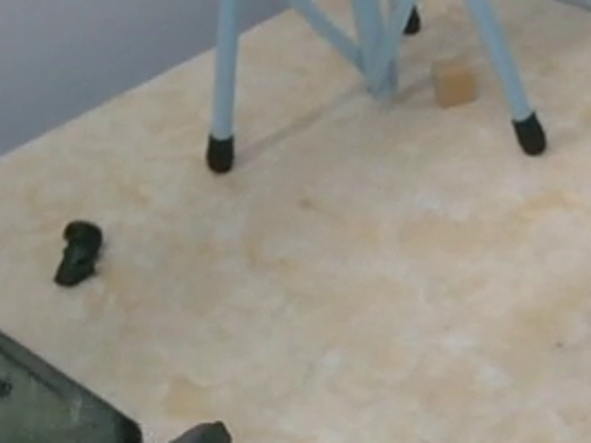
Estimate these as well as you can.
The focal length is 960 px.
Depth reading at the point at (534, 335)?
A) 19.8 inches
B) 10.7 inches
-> A
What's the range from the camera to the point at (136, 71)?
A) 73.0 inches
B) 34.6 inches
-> B
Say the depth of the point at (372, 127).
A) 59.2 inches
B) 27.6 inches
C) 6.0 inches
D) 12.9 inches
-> B
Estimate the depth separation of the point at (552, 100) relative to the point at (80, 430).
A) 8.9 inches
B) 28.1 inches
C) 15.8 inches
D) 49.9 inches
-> C
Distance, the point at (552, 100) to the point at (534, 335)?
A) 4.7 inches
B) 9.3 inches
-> B
